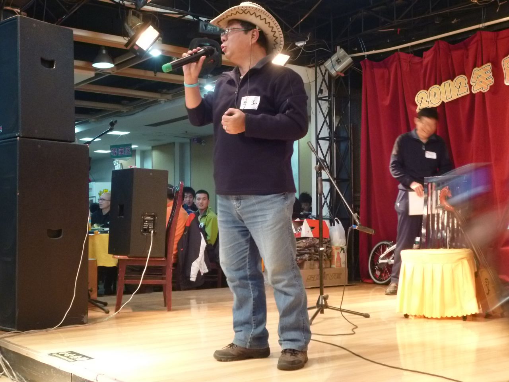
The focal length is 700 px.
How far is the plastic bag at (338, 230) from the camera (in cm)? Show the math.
Edge pixels: (335, 218), (338, 246)
Physical size ≈ 31.7 cm
Size in the image = √((338 - 335)² + (246 - 218)²) = 28 px
Depth = focal length · physical size / size in the image = 700 · 31.7 / 28 = 792.5 cm
